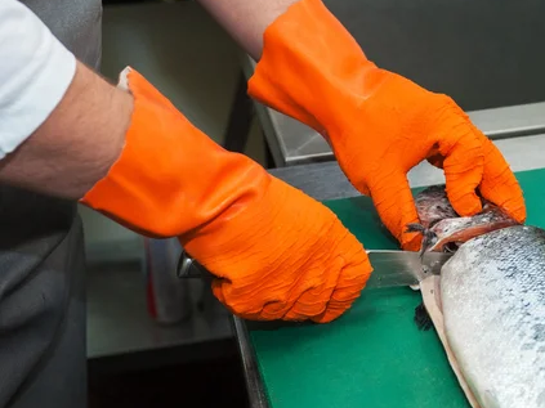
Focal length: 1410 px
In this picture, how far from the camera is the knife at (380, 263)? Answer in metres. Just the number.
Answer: 1.193
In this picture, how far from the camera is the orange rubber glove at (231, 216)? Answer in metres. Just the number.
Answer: 1.106
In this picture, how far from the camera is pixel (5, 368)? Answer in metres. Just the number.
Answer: 1.202
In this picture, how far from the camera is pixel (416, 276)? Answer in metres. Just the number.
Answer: 1.208
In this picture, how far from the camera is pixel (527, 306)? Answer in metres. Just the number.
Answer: 1.090
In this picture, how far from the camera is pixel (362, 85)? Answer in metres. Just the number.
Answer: 1.228
